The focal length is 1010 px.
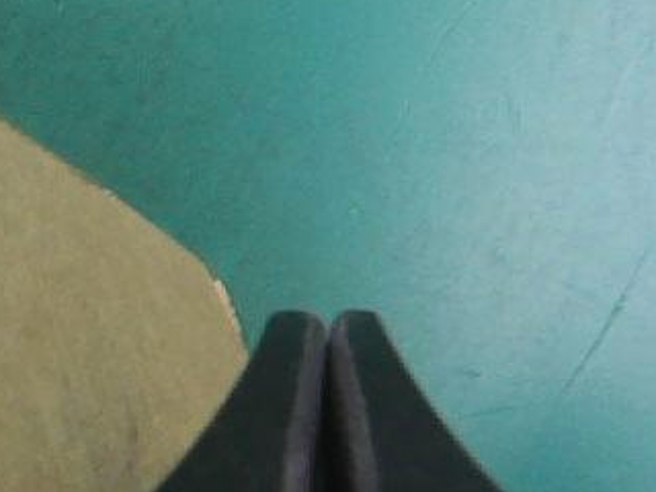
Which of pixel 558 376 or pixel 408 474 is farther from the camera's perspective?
pixel 558 376

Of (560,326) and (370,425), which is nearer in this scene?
(370,425)

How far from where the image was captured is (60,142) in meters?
0.288

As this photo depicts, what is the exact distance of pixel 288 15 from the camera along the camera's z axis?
276mm

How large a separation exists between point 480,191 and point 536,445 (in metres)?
0.061

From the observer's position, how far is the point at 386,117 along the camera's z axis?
0.264 meters

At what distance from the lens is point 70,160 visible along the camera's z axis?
286mm

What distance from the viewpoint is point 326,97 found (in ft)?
0.885

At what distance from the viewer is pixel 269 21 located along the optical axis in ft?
0.910

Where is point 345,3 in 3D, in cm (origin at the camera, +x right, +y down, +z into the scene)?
(0.5, -6.7, 27.2)

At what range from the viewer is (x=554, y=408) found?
243mm

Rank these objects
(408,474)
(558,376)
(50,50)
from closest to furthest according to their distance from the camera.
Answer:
1. (408,474)
2. (558,376)
3. (50,50)

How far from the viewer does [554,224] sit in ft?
0.819

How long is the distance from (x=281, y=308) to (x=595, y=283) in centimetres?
7.8

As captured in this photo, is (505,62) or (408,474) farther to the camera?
(505,62)

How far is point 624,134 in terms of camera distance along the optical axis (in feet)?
0.815

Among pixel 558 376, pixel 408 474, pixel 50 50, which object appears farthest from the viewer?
pixel 50 50

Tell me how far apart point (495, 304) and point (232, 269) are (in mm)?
68

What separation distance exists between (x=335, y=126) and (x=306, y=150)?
10mm

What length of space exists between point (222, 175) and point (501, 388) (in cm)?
9.1

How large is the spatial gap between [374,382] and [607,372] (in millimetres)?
153

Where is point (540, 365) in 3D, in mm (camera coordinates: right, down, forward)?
(50, 28, 245)

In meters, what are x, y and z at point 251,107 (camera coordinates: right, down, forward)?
(-0.021, -0.038, 0.275)
